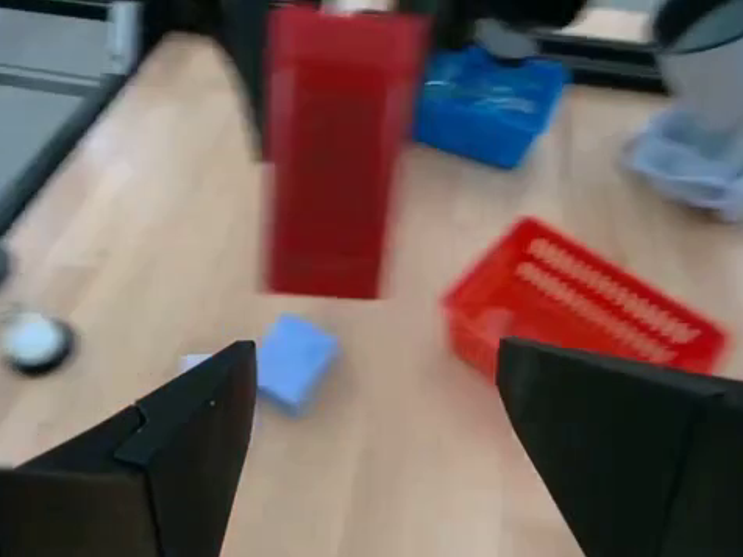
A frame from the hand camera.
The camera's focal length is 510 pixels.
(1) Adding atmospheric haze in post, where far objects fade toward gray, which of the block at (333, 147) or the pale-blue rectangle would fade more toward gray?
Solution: the pale-blue rectangle
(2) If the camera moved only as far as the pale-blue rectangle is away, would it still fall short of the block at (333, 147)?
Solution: no
